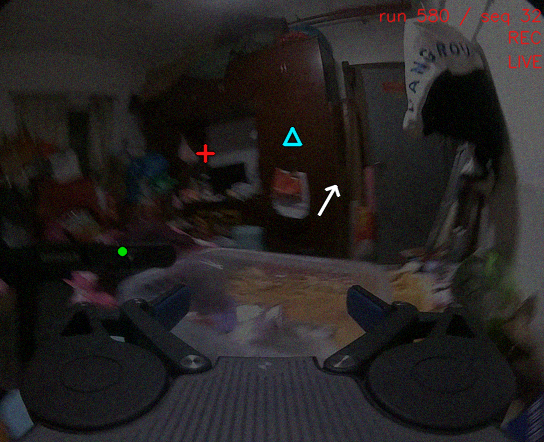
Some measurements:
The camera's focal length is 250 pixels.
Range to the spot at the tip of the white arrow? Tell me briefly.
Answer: Depth: 2.24 m.
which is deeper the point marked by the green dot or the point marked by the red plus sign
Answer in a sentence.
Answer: I think the point marked by the red plus sign.
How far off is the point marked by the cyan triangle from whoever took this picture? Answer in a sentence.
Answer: I'd estimate 2.31 m.
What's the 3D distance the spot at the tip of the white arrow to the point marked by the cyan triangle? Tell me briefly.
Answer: About 0.63 m apart.
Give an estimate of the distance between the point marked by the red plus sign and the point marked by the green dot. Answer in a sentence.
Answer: That's roughly 3.49 m.
